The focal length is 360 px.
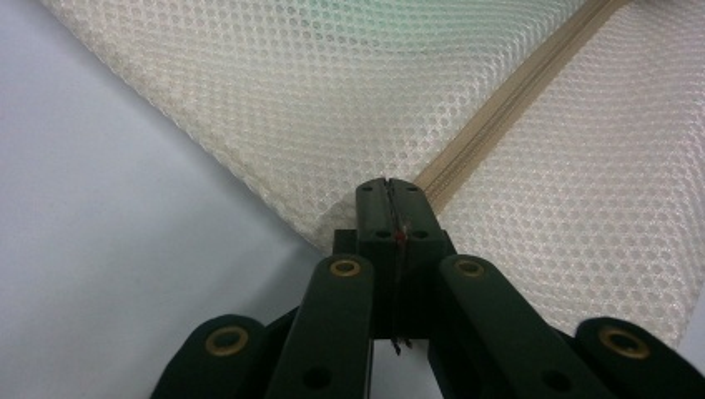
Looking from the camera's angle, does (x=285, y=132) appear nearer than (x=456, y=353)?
No

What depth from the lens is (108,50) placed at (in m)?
0.125

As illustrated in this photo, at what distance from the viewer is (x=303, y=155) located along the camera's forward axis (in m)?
0.103

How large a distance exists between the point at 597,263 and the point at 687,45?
0.119 meters

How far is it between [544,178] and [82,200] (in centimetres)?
14.4

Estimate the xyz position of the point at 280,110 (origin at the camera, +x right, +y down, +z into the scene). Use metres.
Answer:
(-0.022, -0.028, 0.112)

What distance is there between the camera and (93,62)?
0.130 metres

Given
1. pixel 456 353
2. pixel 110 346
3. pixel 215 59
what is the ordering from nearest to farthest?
pixel 456 353 → pixel 110 346 → pixel 215 59

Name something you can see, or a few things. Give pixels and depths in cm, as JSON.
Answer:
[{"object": "zipper", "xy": [507, 100], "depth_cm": 12.3}]

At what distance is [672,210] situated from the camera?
0.105 m

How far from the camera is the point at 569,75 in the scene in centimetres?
13.7

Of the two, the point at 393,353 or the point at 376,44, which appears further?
the point at 376,44

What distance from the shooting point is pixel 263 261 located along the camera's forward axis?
11.0cm

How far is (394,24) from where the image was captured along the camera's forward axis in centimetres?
14.1

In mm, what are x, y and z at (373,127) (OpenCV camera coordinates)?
(6, -22, 109)

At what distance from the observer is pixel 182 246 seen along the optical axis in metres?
0.109

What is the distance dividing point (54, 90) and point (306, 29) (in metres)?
0.090

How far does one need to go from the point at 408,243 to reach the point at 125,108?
0.110m
